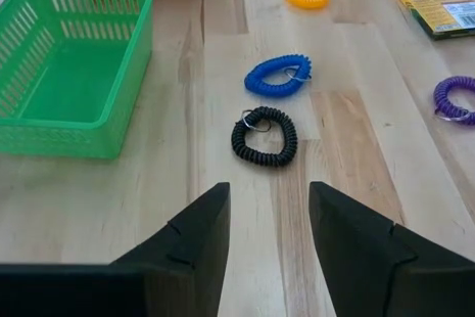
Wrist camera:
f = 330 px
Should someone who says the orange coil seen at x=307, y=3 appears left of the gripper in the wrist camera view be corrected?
Yes

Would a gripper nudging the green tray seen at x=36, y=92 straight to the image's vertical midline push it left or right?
Right

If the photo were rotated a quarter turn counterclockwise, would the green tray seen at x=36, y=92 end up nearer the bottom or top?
Bottom

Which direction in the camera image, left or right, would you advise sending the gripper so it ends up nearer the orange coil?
Right

